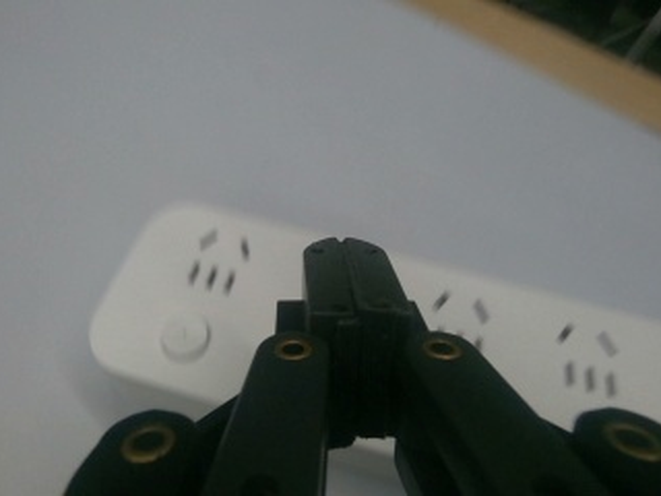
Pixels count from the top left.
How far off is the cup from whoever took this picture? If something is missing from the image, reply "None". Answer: None
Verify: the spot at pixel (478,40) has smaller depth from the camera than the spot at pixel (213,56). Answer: no
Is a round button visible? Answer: yes
